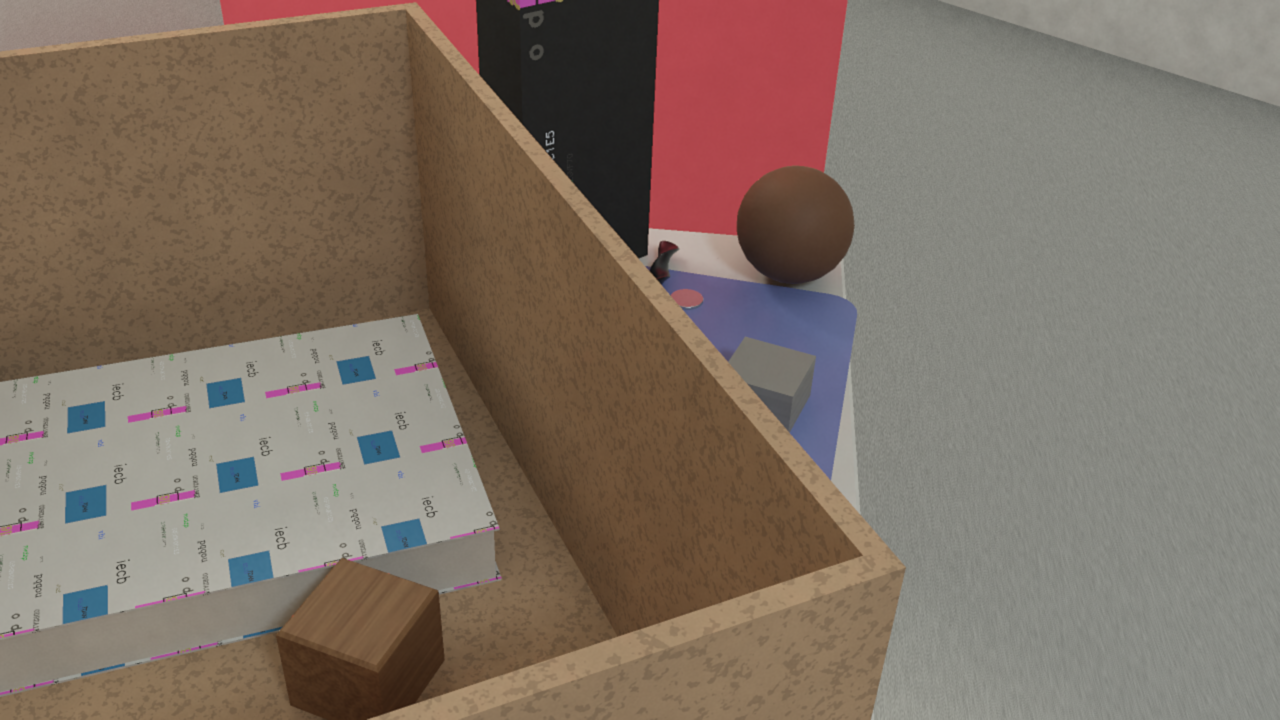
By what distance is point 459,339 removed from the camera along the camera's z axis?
0.615 m

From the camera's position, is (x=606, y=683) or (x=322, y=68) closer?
(x=606, y=683)

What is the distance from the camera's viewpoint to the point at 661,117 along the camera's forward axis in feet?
3.488

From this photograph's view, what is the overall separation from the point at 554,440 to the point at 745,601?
23.5cm

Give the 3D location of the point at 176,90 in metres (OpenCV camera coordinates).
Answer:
(-0.207, -0.120, 0.542)

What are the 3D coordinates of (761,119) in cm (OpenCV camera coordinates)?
(10.6, -20.9, 105.5)

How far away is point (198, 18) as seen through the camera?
2.813m

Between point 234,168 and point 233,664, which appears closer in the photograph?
point 233,664

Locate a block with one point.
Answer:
(776,377)

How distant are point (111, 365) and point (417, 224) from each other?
164 mm

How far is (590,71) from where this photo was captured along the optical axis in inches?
24.69

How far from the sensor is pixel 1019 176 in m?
2.305

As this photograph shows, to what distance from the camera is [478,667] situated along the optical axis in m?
0.465

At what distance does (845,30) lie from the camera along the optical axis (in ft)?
9.503

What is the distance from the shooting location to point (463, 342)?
609 millimetres

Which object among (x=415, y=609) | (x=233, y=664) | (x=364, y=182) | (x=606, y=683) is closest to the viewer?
(x=606, y=683)

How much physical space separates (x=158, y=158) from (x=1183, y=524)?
1367 millimetres

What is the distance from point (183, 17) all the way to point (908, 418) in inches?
79.57
